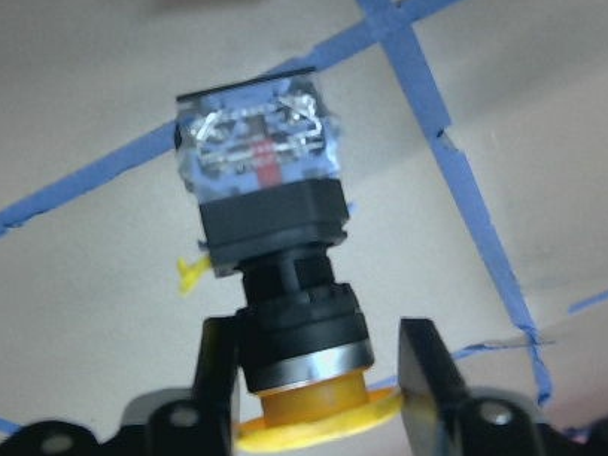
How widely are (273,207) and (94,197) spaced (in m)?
0.099

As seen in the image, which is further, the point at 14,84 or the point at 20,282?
the point at 20,282

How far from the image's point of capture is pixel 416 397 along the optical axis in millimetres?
133

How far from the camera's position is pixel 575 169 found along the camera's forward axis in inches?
10.87

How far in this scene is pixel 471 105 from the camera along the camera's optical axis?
0.760 ft

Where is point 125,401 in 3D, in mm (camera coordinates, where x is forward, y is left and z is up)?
(351, 89, -87)

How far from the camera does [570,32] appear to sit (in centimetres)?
21.5

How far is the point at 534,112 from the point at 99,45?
14.8cm

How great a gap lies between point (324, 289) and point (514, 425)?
4.9 centimetres

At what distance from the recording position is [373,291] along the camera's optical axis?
1.043 ft

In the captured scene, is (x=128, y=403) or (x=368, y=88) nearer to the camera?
(x=368, y=88)

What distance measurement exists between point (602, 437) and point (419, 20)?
128mm

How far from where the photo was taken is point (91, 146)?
207mm

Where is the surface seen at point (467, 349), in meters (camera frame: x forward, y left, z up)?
(0.394, -0.089, -0.066)

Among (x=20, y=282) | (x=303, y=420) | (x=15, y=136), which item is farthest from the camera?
(x=20, y=282)

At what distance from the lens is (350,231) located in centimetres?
27.6

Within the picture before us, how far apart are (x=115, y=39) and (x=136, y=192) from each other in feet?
0.206

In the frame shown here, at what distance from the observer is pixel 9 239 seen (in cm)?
23.2

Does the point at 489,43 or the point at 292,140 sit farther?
the point at 489,43

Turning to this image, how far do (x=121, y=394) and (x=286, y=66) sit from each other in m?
0.210

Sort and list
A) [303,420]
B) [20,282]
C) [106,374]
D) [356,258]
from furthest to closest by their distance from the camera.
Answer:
[106,374] → [356,258] → [20,282] → [303,420]

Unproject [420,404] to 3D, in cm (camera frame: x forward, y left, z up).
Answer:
(12.8, -2.1, -3.2)

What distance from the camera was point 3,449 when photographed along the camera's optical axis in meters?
0.103
